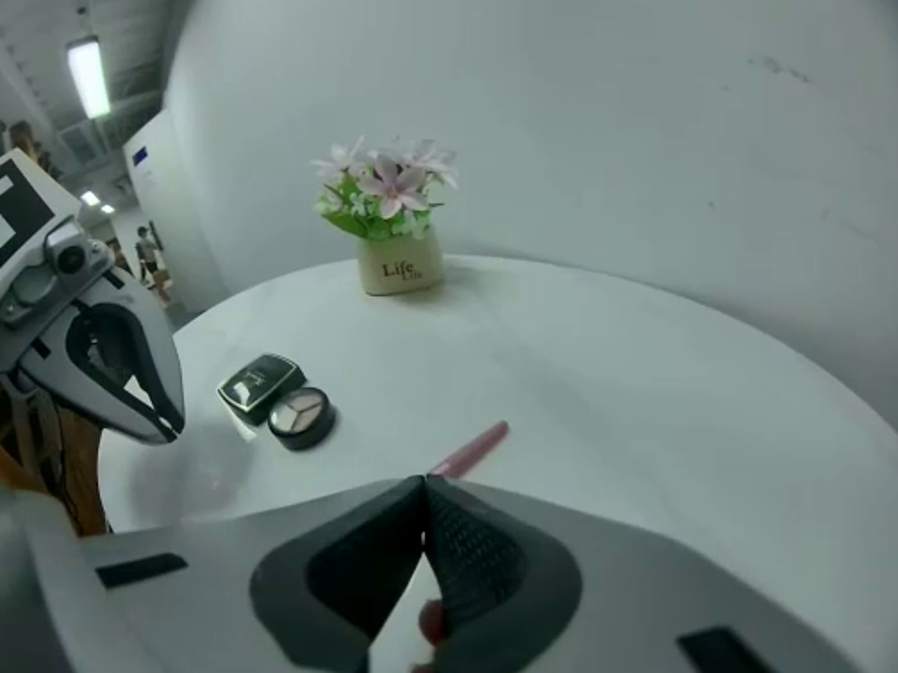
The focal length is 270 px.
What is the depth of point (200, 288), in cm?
218.4
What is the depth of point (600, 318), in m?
0.27
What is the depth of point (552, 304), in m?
0.30
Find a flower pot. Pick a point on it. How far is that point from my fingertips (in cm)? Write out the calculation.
Where the fingertips would meet: pixel (415, 472), depth ≈ 10.7 cm
Flower pot: pixel (397, 265), depth ≈ 33.8 cm
Forward = object depth - fingertip depth = 33.8 - 10.7 = 23.1 cm
Right of the fingertips ≈ -3.8 cm
Down from the fingertips ≈ -15.6 cm
Total distance = √(forward² + right² + down²) = √(23.1² + (-3.8)² + (-15.6)²) = 28.1 cm
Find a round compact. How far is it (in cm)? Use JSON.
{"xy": [300, 420], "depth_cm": 18.0}
